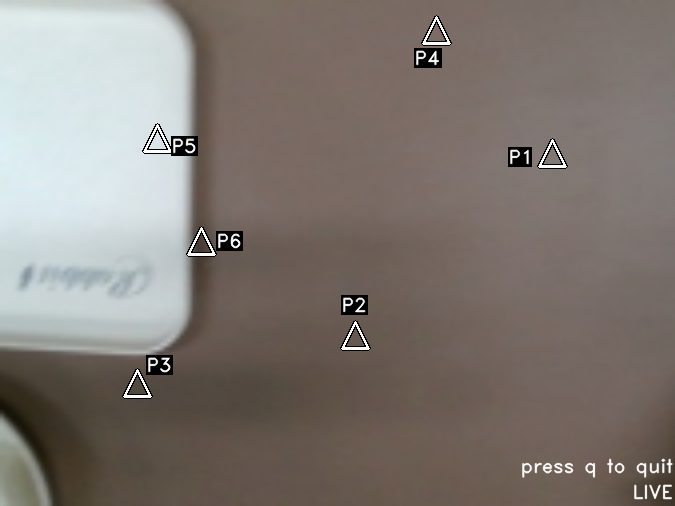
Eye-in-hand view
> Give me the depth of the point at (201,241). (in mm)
475mm
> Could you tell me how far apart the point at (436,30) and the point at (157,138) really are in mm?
186mm
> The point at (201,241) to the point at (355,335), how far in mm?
116mm
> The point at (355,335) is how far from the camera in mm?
464mm
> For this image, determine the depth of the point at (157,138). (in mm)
470mm
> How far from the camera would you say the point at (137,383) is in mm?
490mm
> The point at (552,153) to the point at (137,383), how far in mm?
310mm
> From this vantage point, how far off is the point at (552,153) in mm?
435mm
